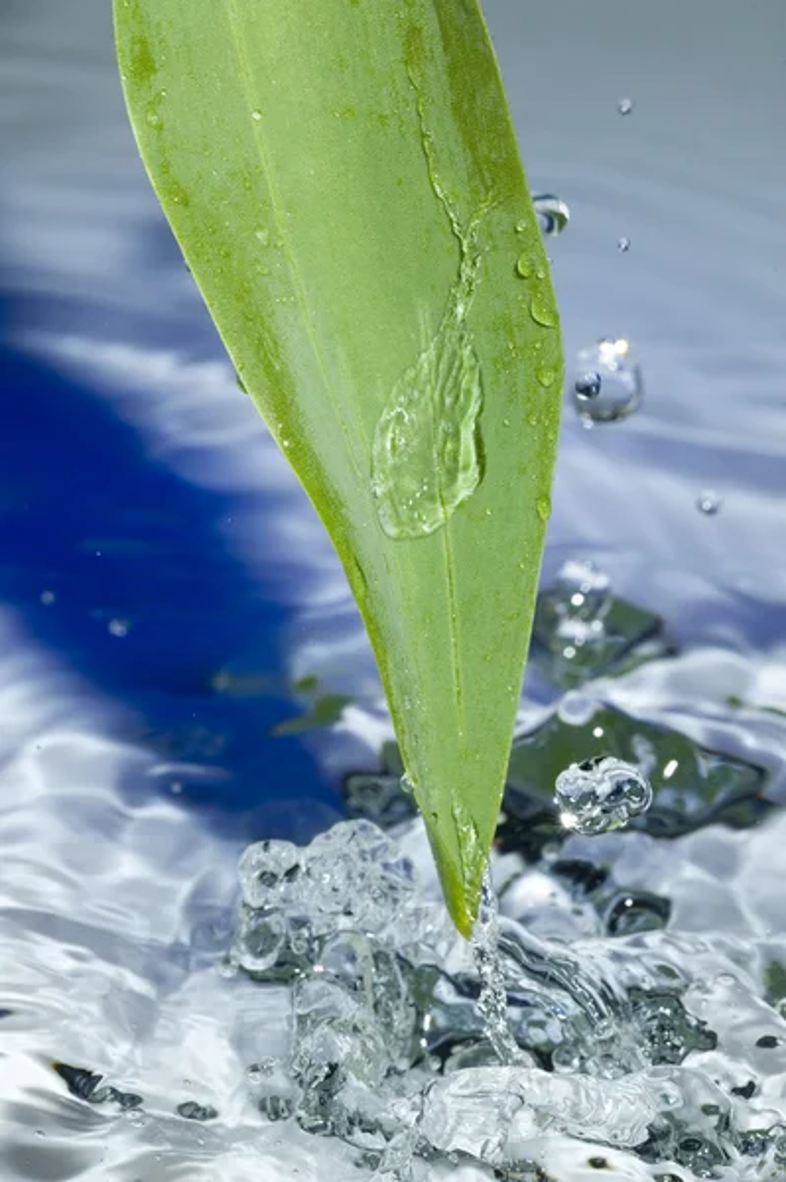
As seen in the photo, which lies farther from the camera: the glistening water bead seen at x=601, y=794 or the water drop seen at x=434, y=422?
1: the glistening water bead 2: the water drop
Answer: 1: the glistening water bead
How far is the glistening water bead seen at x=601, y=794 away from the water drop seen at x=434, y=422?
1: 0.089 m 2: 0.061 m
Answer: 2: 0.061 m
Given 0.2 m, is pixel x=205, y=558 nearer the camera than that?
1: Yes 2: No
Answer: 2: No
